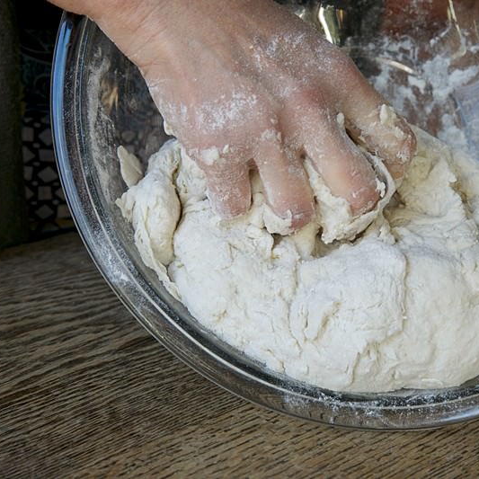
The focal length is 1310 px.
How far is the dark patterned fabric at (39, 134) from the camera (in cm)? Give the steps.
Edge pixels: (37, 0), (51, 235)
Physical span: about 11.4 cm
Span in pixels = sqrt((51 - 37)^2 + (235 - 0)^2) = 235 px
Distance from the camera = focal length * physical span / span in pixels = 1310 * 11.4 / 235 = 63.5 cm
